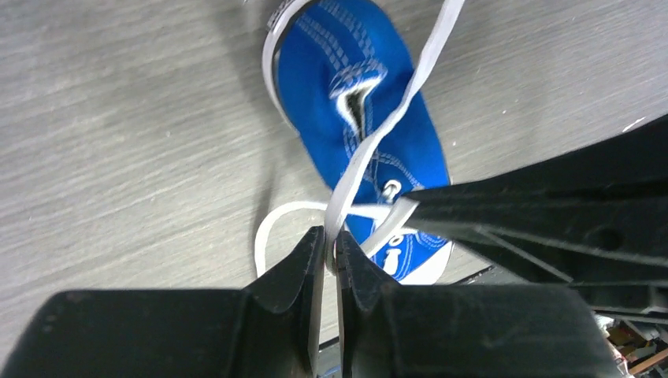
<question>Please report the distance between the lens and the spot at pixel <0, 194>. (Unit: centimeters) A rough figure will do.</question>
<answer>16 cm</answer>
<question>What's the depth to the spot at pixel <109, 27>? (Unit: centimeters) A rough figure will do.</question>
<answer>14 cm</answer>
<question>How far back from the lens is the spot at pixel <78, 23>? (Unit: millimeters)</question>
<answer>135 mm</answer>
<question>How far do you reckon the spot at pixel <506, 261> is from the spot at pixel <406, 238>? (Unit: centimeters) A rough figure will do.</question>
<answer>7 cm</answer>
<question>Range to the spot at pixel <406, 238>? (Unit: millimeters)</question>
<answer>218 mm</answer>
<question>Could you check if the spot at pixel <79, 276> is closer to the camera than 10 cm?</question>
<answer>No</answer>
